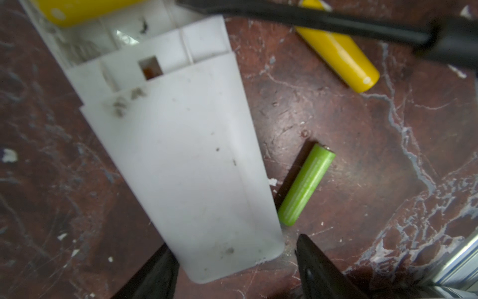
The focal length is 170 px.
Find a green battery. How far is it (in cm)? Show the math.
Location: (321, 157)
Endpoints: (283, 223), (325, 148)
Size in pixels = √((325 - 283)² + (223 - 148)²) = 86 px
Actual size ≈ 4.2 cm
Depth = focal length × actual size / size in pixels = 170 × 4.2 / 86 = 8.3 cm
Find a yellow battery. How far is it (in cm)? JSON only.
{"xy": [334, 46], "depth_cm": 6.4}
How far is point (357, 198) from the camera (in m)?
0.10
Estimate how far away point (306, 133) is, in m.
0.08
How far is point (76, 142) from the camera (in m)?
0.07
